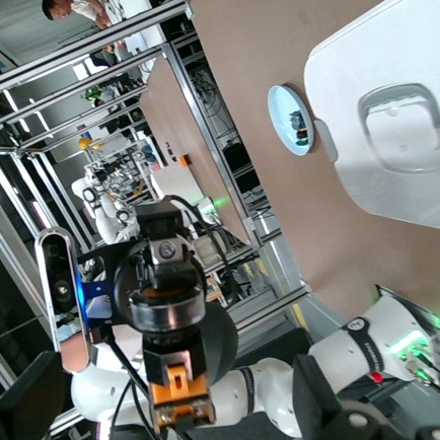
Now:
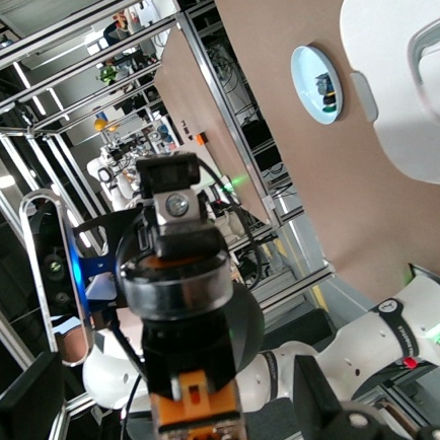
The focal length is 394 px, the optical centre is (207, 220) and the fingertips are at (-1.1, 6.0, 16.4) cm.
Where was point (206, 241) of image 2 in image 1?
[187, 278]
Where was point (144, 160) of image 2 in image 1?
[143, 215]
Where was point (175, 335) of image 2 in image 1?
[166, 341]
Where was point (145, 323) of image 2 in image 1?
[145, 334]
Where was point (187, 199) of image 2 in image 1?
[174, 246]
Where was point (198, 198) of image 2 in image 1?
[181, 246]
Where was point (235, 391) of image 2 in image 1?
[205, 381]
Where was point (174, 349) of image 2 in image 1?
[165, 351]
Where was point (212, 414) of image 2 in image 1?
[190, 395]
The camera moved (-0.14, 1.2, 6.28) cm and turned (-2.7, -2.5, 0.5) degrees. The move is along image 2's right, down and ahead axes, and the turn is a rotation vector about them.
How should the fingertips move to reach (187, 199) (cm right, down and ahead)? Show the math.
Same point in image 1: (174, 246)
Lens distortion: small
Corrected for the turn = (174, 246) rotated by (2.7, 2.5, -0.5) degrees = (191, 228)
Disparity in y = 228 - 199 = 29 px
Pixels from centre = 228 - 220 = 8 px
Depth = (focal length * move down - pixels from centre * move ahead) / disparity = (394 * 1.2 - 8 * 6.28) / 29 = (472.8 - 50.24) / 29 = 422.56 / 29 = 14.6 cm
Right of the camera = (x - centre x) * depth / focal length = (187 - 207) * 14.6 / 394 = -0.7 cm
Down from the camera = (y - centre y) * depth / focal length = (199 - 220) * 14.6 / 394 = -0.8 cm
Offset = (right, down, depth) - fingertips = (-0.7, -0.8, 14.6) - (-1.1, 6.0, 16.4) = (0.4, -6.8, -1.8) cm
Between the fingers? no
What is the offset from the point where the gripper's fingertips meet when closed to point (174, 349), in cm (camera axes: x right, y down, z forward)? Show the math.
Same point in image 1: (165, 351)
Lens distortion: small, but the point shifts too little to triangulate reliably
Estimated depth ~ 14.7 cm
Right of the camera = (x - centre x) * depth / focal length = (174 - 207) * 14.7 / 394 = -1.2 cm
Down from the camera = (y - centre y) * depth / focal length = (349 - 220) * 14.7 / 394 = 4.8 cm
Offset = (right, down, depth) - fingertips = (-1.2, 4.8, 14.7) - (-1.1, 6.0, 16.4) = (-0.1, -1.2, -1.7) cm
Between the fingers? maybe
